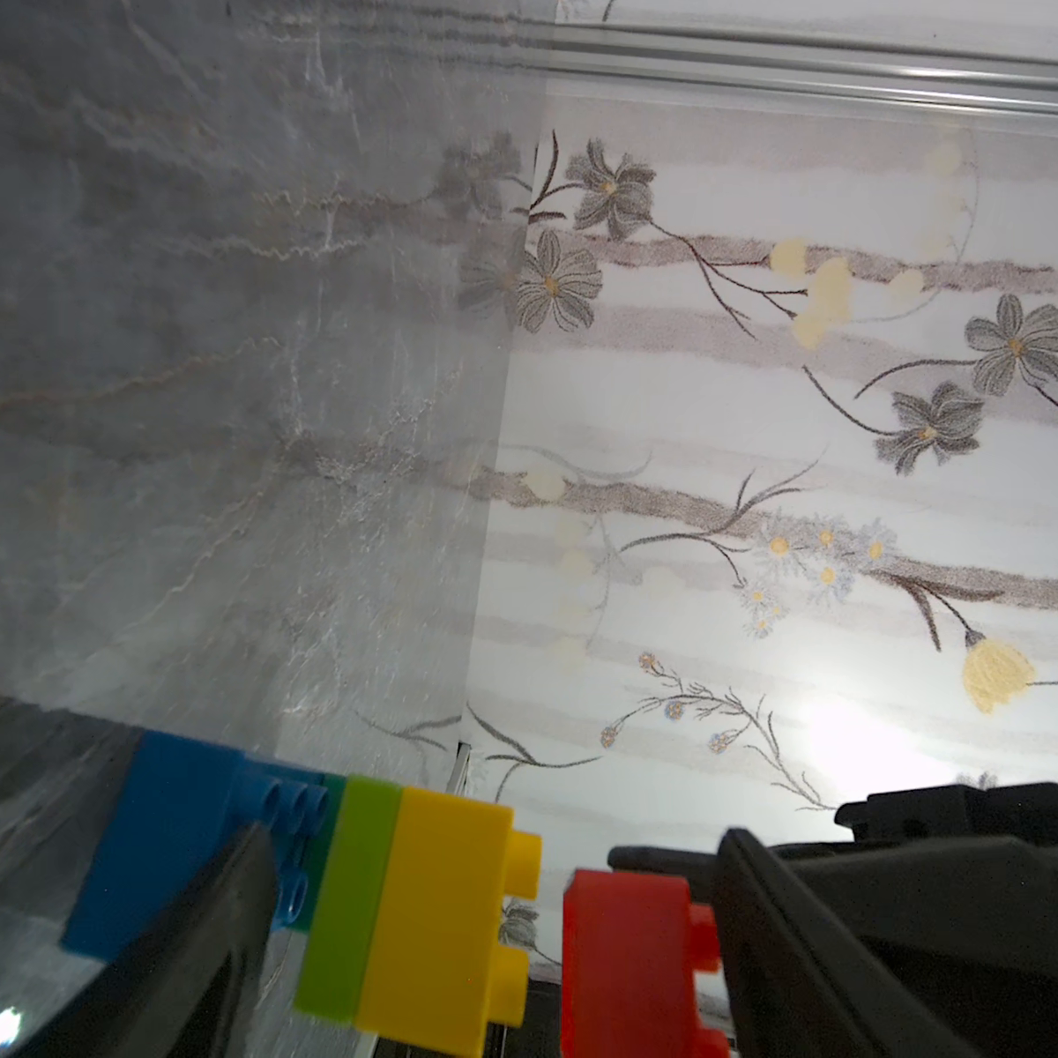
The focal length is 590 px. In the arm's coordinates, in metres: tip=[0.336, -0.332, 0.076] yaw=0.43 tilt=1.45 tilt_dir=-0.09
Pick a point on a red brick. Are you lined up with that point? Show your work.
Red brick: pixel (622, 972)
Where the gripper would land, going straight down: (448, 851)
Error right in the image ≈ -0.011 m, ignoring height (the point only appears right of the landing spot because of the viewpoint)
Error up in the image ≈ -0.012 m
Image right, in the arm's axes = (cos(yaw), sin(yaw)) = (cos(0.43), sin(0.43)) = (0.909, 0.417)
Image up, in the arm's axes = (-sin(yaw), cos(yaw)) = (-0.417, 0.909)
Move = error right × image right + error up × image up = -0.011 × (0.909, 0.417) + (-0.012) × (-0.417, 0.909) = (-0.005, -0.015) m
Target = tip + move = (0.336, -0.332) + (-0.005, -0.015) = (0.331, -0.347) m
Length of the move = √((-0.005)² + (-0.015)²) = 0.016 m
Lined up (within 0.02 m)? 0.016 < 0.02, so yes
